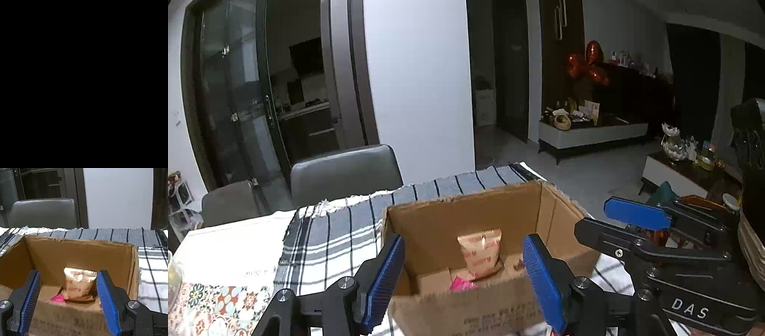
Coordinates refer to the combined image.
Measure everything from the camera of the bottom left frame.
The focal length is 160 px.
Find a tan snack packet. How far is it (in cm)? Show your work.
Location: (79, 284)
Edge pixels: (65, 284), (92, 286)
Apparent size = √((92 − 65)² + (286 − 284)²) = 27 px
Real size ≈ 5.6 cm
Depth = focal length × real size ÷ apparent size = 160 × 5.6 ÷ 27 = 33.2 cm
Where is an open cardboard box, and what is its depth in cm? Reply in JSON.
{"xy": [82, 327], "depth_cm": 17.8}
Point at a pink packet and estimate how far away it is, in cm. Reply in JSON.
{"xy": [57, 297], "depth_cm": 33.4}
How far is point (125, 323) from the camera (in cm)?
6.7
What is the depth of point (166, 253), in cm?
44.4
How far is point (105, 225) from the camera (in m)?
1.48
